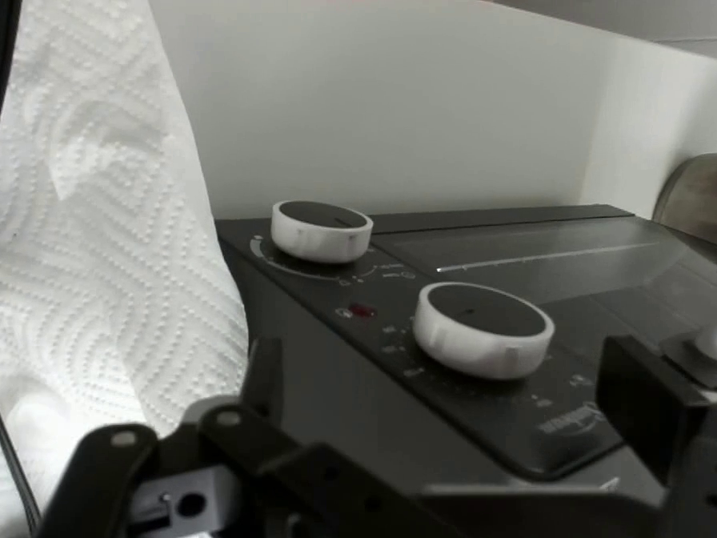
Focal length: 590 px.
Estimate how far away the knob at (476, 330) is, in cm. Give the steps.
Actual size: about 4.0 cm
Opposite edges: (415, 313), (545, 350)
Size in the image = sqrt((545 - 415)^2 + (350 - 313)^2) = 135 px
Distance = focal length * actual size / size in the image = 590 * 4.0 / 135 = 17.5 cm
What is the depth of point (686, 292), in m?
0.309
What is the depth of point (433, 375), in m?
0.177
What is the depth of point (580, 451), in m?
0.155
